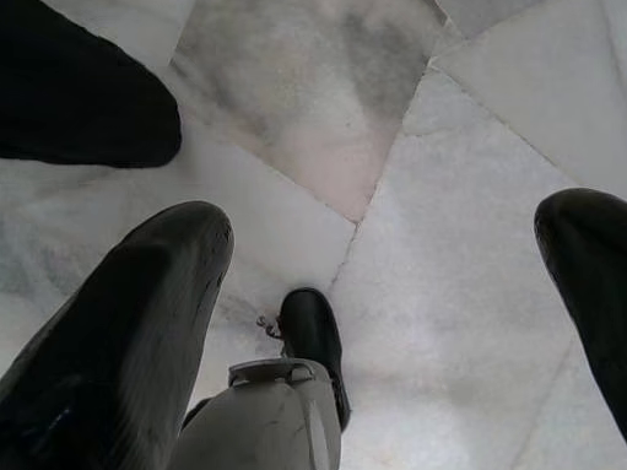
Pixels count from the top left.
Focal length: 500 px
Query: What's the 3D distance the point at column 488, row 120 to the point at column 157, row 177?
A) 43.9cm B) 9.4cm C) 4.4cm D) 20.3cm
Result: A)
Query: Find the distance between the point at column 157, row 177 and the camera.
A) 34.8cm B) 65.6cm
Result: B)
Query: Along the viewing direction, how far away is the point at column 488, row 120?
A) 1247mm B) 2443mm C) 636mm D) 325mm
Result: C)
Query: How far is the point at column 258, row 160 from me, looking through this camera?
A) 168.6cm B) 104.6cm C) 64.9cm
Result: C)
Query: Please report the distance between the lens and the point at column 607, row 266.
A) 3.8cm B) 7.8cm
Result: B)
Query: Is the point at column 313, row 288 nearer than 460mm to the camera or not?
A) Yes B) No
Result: B)
